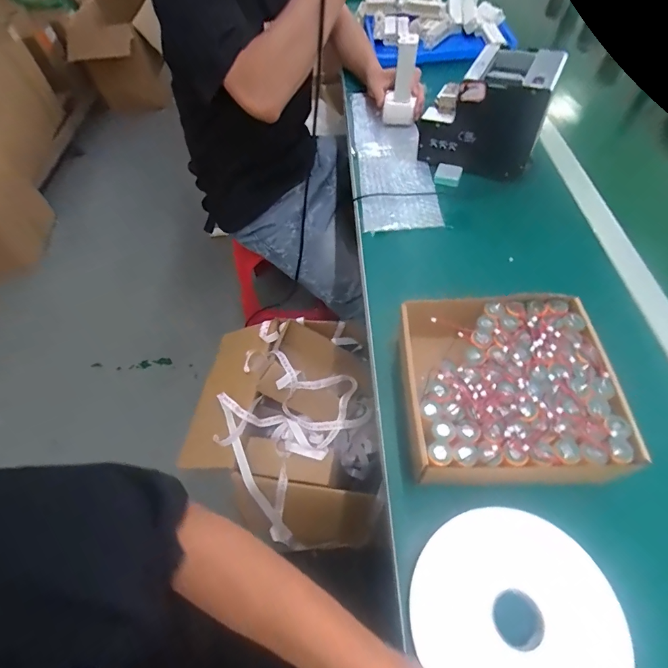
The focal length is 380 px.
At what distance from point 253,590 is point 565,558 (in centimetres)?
27.0

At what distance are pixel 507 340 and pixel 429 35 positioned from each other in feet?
2.822

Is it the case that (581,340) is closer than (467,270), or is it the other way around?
(581,340)

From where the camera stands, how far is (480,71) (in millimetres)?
563

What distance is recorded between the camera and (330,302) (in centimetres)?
99.8

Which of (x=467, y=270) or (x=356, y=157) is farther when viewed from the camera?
(x=356, y=157)

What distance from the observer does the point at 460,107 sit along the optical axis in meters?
0.587

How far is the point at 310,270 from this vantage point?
0.926 meters

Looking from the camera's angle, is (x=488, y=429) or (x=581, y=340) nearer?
(x=488, y=429)

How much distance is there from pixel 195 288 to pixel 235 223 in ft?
1.462

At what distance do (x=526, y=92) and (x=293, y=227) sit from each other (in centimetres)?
52.6

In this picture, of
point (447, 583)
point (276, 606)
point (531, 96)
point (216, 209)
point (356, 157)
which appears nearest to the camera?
point (276, 606)

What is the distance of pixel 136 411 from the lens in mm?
1339

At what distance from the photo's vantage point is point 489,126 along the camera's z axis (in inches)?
22.91

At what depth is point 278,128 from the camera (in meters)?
0.792

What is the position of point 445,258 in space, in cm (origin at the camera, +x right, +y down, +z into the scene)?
(17.2, -11.6, 58.8)

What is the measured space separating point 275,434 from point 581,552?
1.784 ft

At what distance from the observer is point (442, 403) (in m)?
0.365

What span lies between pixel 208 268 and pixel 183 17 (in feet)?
2.340

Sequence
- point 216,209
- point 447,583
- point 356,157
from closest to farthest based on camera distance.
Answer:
point 447,583 → point 356,157 → point 216,209

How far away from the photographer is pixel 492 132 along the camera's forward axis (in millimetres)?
585

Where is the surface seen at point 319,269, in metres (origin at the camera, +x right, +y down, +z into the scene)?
(-0.036, -0.159, 0.938)

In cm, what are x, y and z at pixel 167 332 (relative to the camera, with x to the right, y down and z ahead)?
(-58.3, -0.6, 133.4)
